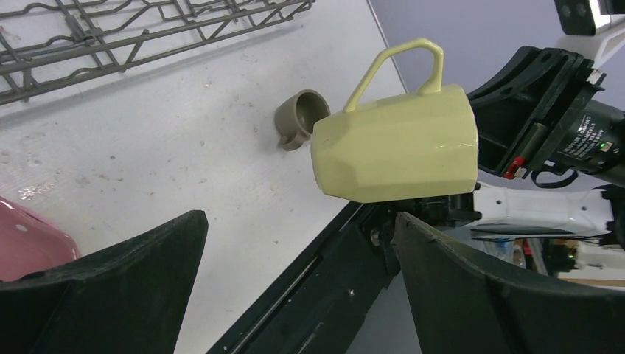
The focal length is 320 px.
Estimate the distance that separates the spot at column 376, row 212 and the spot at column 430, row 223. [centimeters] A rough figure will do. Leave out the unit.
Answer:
9
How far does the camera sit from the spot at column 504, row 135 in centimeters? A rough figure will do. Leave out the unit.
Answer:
25
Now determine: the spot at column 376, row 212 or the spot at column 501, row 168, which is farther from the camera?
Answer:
spot at column 376, row 212
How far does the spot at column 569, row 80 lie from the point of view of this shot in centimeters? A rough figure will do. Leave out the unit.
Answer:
23
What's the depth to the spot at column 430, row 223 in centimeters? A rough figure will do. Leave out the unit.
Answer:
51
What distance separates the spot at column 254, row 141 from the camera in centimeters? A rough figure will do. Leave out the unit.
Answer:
42
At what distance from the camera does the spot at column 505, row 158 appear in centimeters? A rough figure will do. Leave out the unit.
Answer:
25
